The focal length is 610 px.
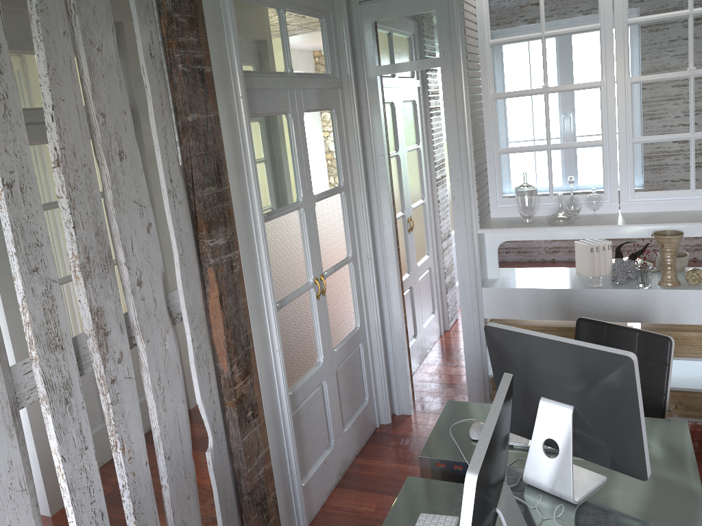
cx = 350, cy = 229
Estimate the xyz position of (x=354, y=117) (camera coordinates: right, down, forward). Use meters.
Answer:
(0.02, -0.64, 3.47)

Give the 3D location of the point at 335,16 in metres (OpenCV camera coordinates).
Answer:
(-0.09, -1.19, 3.37)

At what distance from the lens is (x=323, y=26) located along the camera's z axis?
129 inches

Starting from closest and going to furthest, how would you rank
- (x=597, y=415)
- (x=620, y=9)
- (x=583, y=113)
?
(x=597, y=415), (x=620, y=9), (x=583, y=113)

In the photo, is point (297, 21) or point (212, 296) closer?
point (212, 296)

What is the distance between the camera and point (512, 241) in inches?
283

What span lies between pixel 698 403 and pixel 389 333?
1730 millimetres

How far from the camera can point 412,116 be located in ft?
15.4

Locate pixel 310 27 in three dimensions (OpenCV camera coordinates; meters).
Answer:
(-0.21, -1.05, 3.16)

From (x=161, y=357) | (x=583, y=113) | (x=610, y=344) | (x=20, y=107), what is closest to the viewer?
(x=20, y=107)

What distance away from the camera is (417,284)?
464 centimetres

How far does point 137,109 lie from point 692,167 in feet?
10.9

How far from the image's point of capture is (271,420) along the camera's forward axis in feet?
8.45

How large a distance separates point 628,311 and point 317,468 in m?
1.83

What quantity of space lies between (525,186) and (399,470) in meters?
1.73

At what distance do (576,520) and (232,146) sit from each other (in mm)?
1724

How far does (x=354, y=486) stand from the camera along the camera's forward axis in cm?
322

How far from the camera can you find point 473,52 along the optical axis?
344cm

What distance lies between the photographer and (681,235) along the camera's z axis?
10.2 ft

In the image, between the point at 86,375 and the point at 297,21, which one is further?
the point at 86,375

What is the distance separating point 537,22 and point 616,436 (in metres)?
2.48

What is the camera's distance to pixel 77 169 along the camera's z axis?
174cm
